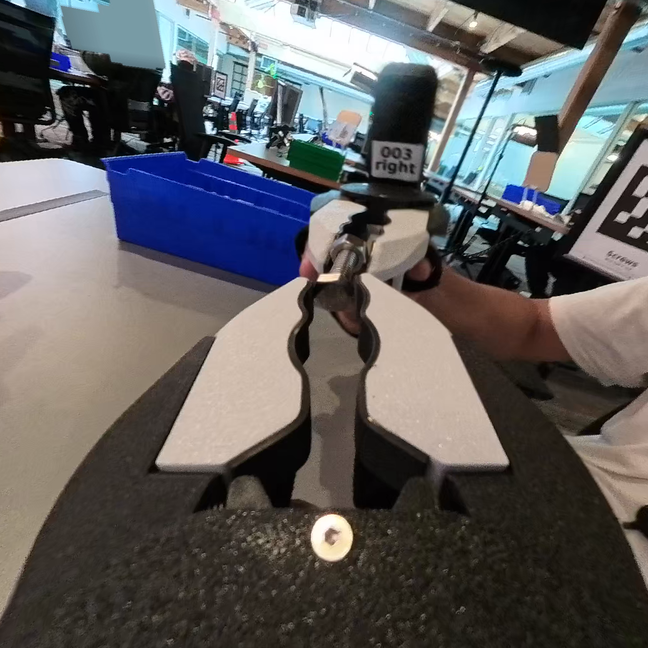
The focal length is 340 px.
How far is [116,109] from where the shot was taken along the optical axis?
301.0cm

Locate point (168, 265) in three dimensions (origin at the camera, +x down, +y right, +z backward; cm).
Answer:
(-7.8, -19.8, -43.8)

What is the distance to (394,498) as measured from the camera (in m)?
0.239

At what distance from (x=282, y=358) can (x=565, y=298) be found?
19.23 inches

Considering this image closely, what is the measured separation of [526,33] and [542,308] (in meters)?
6.135

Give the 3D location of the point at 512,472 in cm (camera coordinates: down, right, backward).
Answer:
(2.7, 3.5, -6.2)

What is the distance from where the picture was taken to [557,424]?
167.1 cm

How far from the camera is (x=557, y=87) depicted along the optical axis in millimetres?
4516

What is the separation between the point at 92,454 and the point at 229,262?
0.418 m

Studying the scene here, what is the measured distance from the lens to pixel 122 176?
406mm

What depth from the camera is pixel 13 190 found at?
50.2 centimetres

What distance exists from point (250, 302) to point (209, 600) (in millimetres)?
385

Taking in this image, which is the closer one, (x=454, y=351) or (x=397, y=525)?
(x=397, y=525)

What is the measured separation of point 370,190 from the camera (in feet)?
0.821

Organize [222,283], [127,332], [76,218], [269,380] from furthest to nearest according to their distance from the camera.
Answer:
[76,218], [222,283], [127,332], [269,380]

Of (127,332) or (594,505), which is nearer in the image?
(594,505)

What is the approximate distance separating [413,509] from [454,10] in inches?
258.16

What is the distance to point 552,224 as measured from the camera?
1821mm

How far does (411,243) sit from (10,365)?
293 millimetres

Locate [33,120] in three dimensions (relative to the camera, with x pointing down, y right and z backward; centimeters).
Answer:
(-147.0, -206.4, -240.0)

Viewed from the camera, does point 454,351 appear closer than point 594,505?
No

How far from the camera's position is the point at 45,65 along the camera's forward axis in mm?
2227

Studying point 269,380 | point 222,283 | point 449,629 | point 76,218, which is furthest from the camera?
point 76,218
